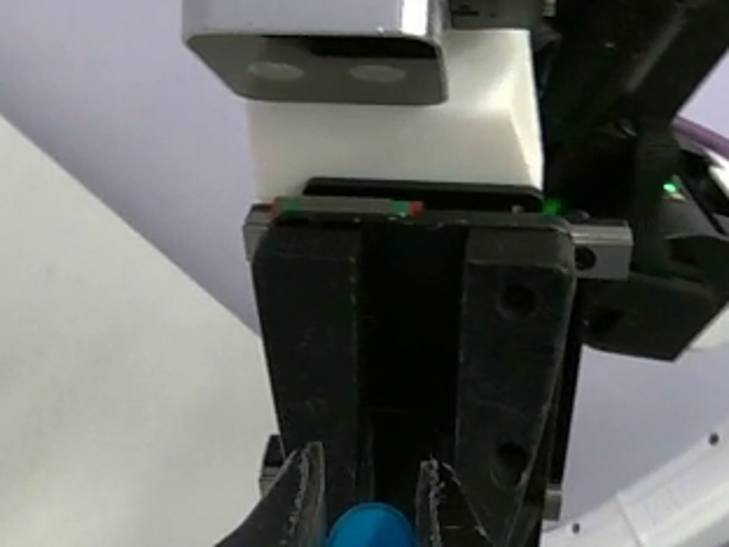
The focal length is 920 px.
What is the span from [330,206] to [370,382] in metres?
0.038

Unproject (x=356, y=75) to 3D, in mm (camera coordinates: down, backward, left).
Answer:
(-35, -168, 1)

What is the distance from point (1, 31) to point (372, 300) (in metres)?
0.730

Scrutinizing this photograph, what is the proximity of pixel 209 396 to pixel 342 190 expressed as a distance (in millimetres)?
556

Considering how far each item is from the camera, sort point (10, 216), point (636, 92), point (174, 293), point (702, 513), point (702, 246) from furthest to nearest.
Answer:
1. point (174, 293)
2. point (10, 216)
3. point (702, 513)
4. point (702, 246)
5. point (636, 92)

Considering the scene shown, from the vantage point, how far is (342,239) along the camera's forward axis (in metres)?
0.182

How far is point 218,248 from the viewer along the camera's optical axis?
2.804 feet

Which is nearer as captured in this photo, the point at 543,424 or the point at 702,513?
the point at 543,424

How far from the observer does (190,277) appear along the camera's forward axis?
870 mm

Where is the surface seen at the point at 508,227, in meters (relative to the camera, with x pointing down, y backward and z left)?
(-0.009, -0.181, -0.028)

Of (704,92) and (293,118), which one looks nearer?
(293,118)

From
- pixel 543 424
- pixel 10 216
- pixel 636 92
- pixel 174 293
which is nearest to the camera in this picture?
pixel 543 424

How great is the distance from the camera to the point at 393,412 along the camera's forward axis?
206 millimetres

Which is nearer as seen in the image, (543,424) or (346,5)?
(346,5)

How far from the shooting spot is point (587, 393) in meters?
0.836

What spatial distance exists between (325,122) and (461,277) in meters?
0.041

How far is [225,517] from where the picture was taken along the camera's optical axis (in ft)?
2.114

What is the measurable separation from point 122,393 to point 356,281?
522 mm

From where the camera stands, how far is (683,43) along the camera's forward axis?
0.246m

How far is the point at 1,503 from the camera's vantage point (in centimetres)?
53.1

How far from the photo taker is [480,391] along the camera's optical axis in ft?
0.590

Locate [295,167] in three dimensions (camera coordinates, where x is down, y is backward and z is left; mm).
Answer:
(-22, -197, 14)

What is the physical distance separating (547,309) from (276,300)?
5.3 centimetres
